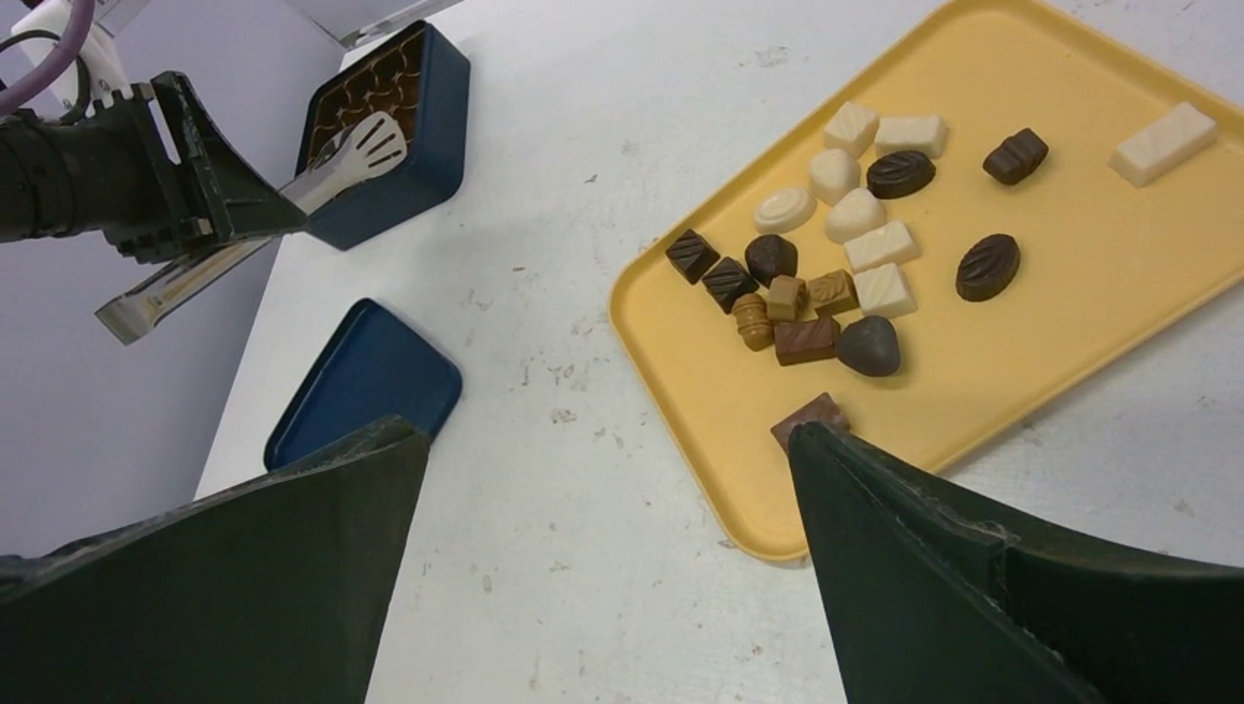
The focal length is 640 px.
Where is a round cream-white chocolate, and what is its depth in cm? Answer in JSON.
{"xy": [784, 211], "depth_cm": 38.6}
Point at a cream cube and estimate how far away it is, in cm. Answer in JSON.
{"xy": [883, 292], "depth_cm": 33.4}
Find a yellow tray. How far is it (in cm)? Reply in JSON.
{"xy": [1133, 250], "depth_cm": 29.3}
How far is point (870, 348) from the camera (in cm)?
32.0
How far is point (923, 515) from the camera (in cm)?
8.8
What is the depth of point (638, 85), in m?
0.514
